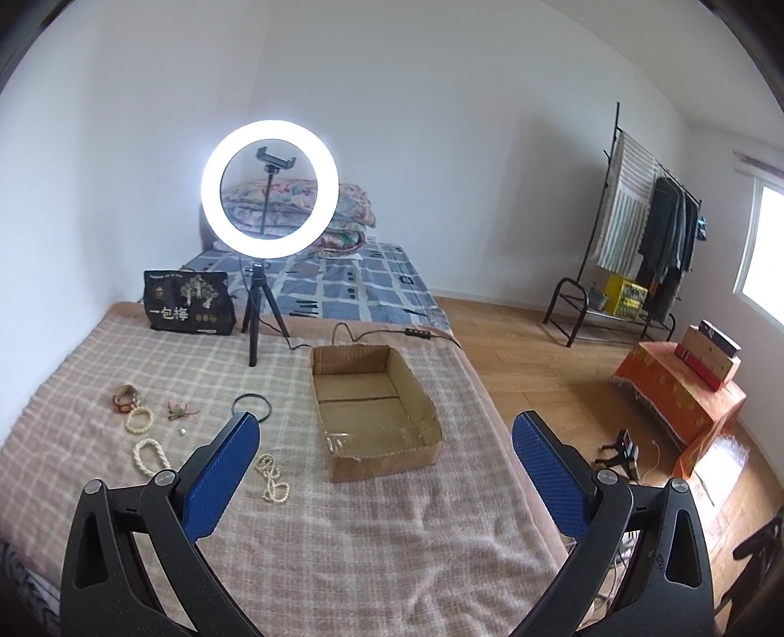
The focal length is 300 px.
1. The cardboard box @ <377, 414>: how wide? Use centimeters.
Roughly 18cm.
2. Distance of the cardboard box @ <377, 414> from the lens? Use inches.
20in from the camera.
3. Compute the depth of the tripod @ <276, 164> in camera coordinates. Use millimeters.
The depth is 434mm.
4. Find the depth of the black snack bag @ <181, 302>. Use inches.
It's roughly 23in from the lens.
